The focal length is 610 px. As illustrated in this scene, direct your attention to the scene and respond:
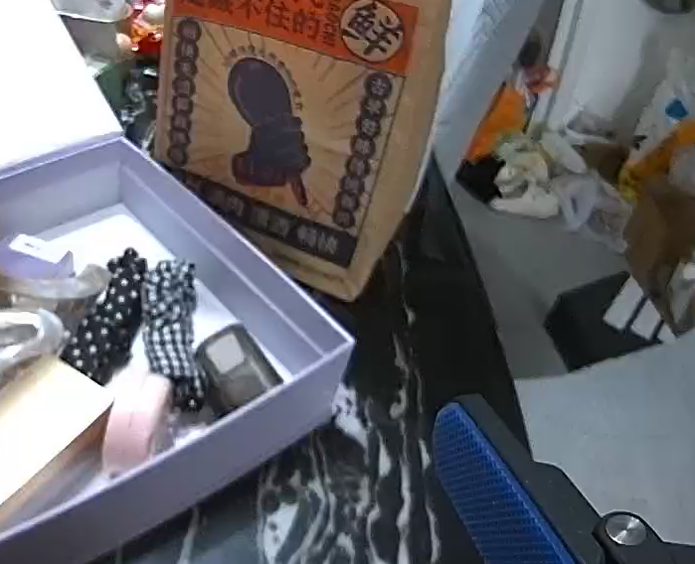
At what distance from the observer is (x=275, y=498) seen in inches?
11.29

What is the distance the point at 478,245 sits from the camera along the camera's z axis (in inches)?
68.12

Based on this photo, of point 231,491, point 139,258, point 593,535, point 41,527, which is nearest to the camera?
point 593,535

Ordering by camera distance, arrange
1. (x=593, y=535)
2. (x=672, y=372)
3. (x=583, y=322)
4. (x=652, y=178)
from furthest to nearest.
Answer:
(x=652, y=178), (x=583, y=322), (x=672, y=372), (x=593, y=535)

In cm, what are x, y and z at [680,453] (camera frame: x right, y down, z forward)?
(41.5, 20.9, 64.6)

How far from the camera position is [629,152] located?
6.458ft

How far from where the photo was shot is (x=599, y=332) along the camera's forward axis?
4.446 ft

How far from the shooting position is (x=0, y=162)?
0.329 meters

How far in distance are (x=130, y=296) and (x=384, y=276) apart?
17.5 cm

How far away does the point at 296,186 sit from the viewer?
354mm

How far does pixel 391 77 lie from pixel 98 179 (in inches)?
8.51

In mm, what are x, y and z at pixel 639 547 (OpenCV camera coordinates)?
(45, 39, 77)

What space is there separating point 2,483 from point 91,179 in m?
0.235

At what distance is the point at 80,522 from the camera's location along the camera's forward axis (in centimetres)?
21.2

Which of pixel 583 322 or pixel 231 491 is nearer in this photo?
pixel 231 491

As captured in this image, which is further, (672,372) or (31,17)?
(672,372)

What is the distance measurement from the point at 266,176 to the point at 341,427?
152 millimetres

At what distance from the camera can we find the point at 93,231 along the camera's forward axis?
0.388 m

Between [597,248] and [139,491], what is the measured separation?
1.828 m

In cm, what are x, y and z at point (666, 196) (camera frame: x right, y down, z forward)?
(99.6, -22.5, 168.7)

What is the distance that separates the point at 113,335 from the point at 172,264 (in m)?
0.055

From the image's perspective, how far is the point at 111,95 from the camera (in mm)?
450

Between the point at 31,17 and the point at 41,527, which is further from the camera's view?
the point at 31,17
